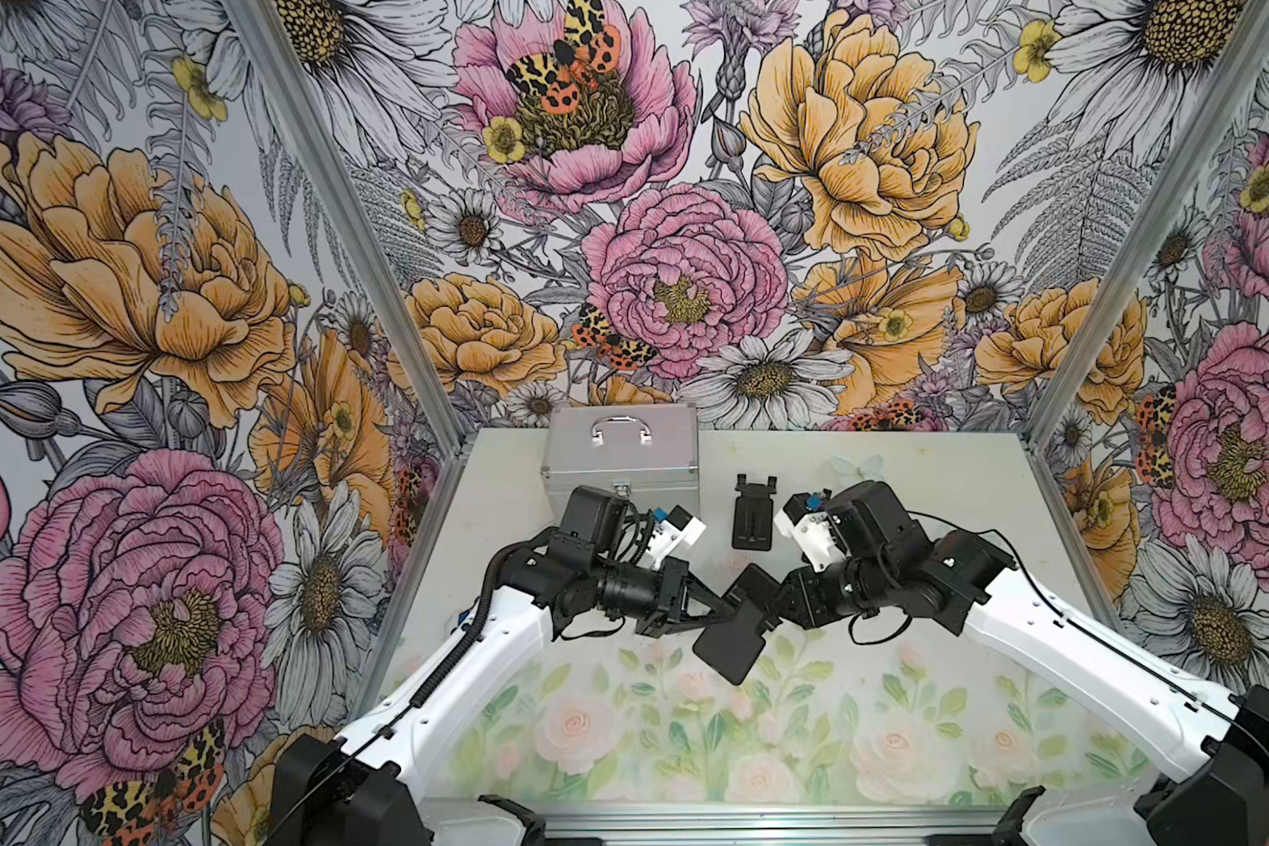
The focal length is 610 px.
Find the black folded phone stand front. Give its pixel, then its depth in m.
(754, 512), 1.029 m
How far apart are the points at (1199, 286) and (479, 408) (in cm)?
122.0
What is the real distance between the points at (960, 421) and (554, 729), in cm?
96.1
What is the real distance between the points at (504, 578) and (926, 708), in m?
0.638
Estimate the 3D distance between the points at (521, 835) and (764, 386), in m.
0.837
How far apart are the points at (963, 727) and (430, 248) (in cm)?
108.6
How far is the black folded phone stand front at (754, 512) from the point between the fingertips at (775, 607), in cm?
29.5
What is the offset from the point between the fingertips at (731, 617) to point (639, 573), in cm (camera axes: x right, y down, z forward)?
-10.2, -5.6, -3.7
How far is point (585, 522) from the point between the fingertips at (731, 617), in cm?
20.7
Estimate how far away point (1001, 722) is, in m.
0.878
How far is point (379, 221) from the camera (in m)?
0.936
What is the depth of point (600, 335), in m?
1.097
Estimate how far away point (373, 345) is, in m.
1.008
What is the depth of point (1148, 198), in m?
0.914
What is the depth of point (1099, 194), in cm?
91.6
